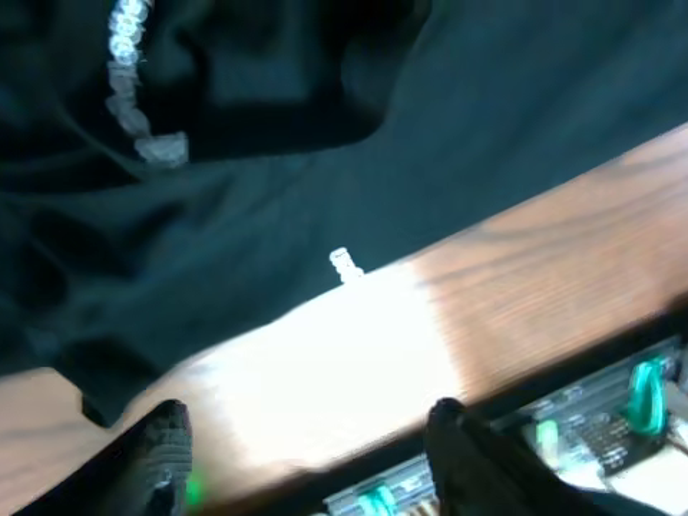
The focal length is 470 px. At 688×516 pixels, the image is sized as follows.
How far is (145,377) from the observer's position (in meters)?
0.228

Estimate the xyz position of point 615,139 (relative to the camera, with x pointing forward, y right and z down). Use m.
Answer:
(0.263, 0.147, -0.064)

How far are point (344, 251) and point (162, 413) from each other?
0.169 meters

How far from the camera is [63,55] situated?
0.164 metres

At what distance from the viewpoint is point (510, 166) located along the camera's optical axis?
0.817 feet

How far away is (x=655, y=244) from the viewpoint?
1.116 feet

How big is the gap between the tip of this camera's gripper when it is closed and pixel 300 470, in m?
0.271

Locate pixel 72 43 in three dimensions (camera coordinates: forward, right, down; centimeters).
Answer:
(16.3, -10.0, -7.9)

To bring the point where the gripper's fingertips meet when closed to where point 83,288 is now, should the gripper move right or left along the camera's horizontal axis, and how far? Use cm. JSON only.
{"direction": "left", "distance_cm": 9.8}

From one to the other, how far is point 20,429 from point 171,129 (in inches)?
7.35

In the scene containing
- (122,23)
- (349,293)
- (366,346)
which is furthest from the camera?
(366,346)

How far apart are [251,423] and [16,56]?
23.3 centimetres

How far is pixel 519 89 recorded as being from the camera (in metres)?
0.223

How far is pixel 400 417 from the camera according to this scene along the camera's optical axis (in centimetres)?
34.4

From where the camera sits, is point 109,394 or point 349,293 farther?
point 349,293

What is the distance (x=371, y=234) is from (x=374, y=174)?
0.110 feet

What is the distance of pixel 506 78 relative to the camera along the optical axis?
0.217m

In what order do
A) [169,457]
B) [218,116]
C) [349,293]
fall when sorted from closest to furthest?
[169,457]
[218,116]
[349,293]

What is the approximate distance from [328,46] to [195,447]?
24.7 centimetres

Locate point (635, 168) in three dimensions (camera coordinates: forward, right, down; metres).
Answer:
(0.296, 0.178, -0.055)

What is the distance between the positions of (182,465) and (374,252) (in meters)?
0.172

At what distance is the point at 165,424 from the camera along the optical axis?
7.8 centimetres

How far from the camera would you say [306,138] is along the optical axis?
19.8cm

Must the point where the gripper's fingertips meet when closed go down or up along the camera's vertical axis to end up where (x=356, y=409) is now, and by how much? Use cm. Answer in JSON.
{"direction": "down", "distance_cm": 7.0}

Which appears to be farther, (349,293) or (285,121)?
(349,293)

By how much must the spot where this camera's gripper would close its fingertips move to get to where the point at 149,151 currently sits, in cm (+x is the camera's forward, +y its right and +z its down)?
(8.5, -6.9, -7.6)
